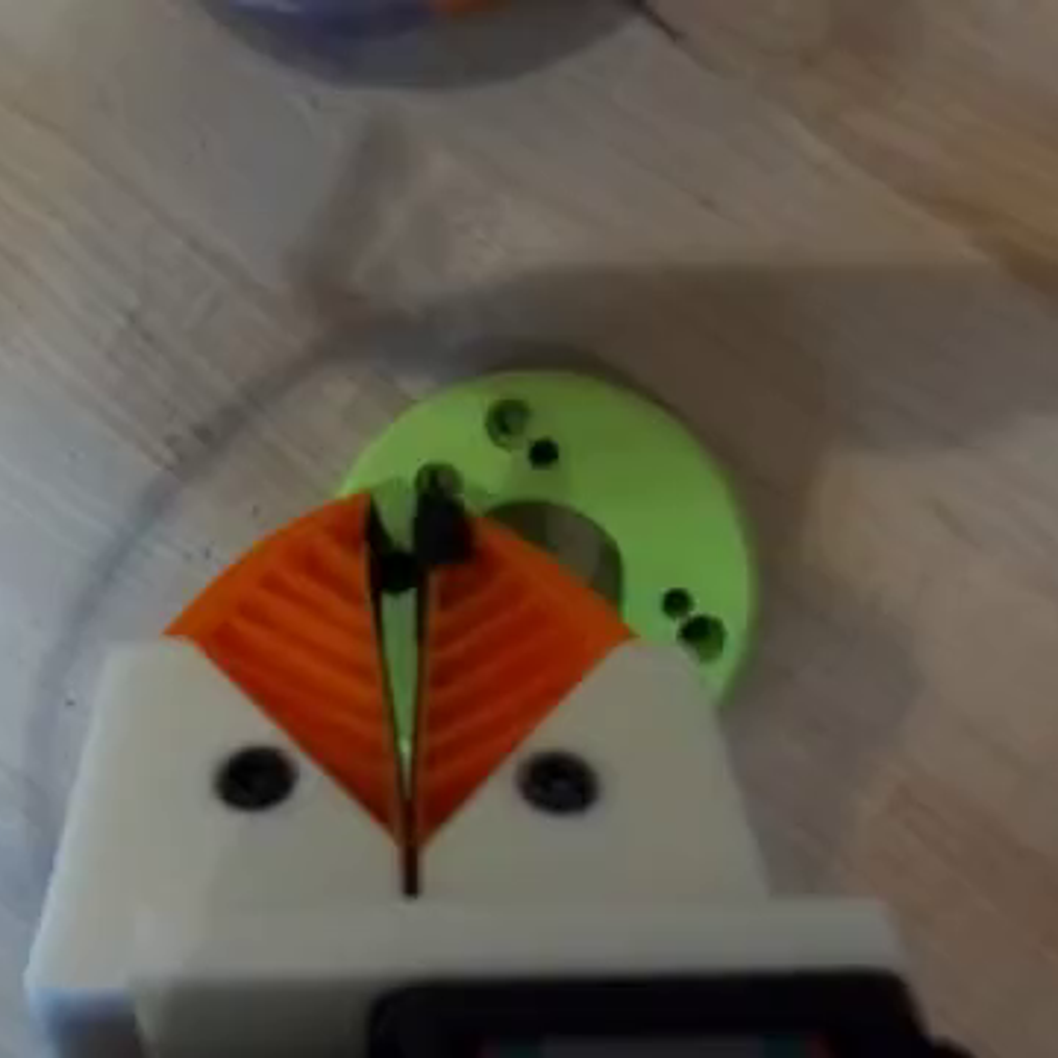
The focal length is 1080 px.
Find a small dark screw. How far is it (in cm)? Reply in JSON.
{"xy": [257, 780], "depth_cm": 13.9}
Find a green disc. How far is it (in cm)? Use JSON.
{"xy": [562, 451], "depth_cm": 21.4}
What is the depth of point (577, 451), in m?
0.213
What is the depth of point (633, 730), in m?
0.146
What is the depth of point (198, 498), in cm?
25.3
